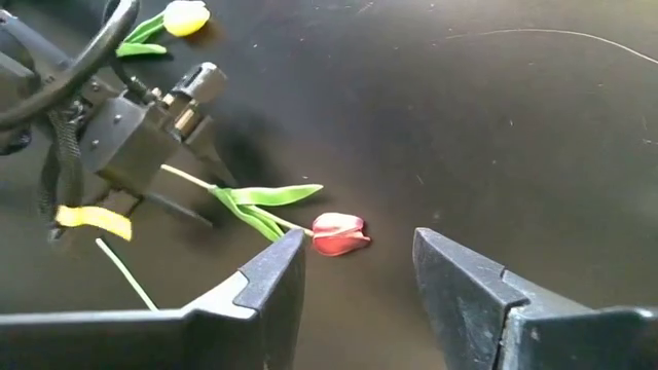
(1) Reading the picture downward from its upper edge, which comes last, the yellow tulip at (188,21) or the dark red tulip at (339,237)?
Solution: The dark red tulip
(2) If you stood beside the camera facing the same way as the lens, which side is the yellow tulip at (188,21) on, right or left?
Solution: Left
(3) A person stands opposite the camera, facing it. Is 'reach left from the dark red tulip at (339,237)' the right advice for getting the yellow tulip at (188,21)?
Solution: No
